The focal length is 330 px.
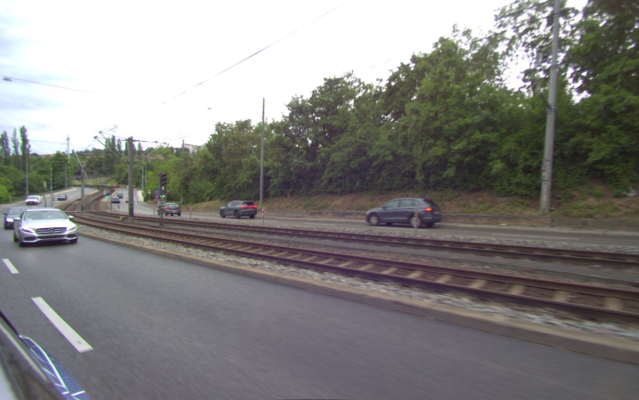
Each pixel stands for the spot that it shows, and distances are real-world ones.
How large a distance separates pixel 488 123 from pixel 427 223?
24.0 ft

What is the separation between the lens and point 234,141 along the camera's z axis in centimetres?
4532

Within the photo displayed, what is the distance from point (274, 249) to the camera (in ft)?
36.5

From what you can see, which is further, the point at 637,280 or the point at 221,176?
the point at 221,176

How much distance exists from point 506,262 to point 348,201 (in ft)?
64.9

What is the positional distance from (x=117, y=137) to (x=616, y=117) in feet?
102

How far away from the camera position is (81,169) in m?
51.8

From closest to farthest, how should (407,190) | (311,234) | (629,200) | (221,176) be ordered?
1. (311,234)
2. (629,200)
3. (407,190)
4. (221,176)

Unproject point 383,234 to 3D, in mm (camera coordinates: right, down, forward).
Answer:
(2830, 1435, 13639)

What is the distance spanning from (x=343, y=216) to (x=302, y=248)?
49.8 ft

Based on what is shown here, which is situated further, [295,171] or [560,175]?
[295,171]

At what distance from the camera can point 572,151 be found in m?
17.2

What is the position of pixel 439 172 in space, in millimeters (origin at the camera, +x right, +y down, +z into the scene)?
(8220, -1663, 21902)

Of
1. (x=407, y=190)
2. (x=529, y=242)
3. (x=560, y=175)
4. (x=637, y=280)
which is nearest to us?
(x=637, y=280)

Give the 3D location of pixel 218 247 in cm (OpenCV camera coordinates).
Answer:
(-311, 153, 1076)

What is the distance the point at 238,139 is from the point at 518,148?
108 feet

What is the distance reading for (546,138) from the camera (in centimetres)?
1773

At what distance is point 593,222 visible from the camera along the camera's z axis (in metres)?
15.2

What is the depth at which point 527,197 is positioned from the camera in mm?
18378

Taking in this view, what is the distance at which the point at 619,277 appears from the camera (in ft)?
19.9

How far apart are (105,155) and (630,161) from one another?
31512 mm

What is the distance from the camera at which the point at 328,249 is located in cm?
1072
